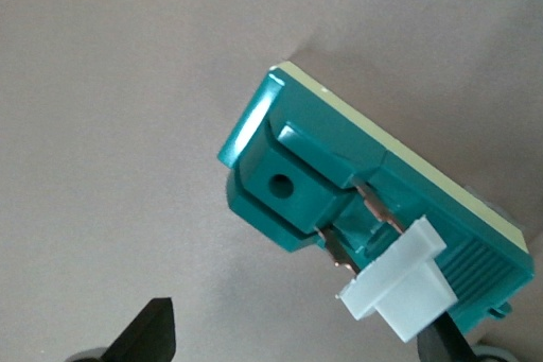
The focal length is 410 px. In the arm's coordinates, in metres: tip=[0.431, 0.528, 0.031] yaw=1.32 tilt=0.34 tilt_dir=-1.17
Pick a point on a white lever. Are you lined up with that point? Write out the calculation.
White lever: pixel (399, 288)
Where the gripper would land: (318, 258)
Offset right in the picture ≈ 0.041 m
Offset up in the picture ≈ 0.026 m, after correcting for the viewing angle (in raw pixels, the point is below the landing spot)
Picture right, in the arm's axes = (cos(yaw), sin(yaw)) = (cos(1.32), sin(1.32)) = (0.248, 0.969)
Picture up, in the arm's axes = (-sin(yaw), cos(yaw)) = (-0.969, 0.248)
Move = offset right * picture right + offset up * picture up = 0.041 * (0.248, 0.969) + 0.026 * (-0.969, 0.248) = (-0.015, 0.046) m
New position = tip + move = (0.431, 0.528) + (-0.015, 0.046) = (0.416, 0.574) m
Distance to move = sqrt((-0.015)^2 + 0.046^2) = 0.048 m
Lined up (within 0.02 m)? 0.048 >= 0.02, so no
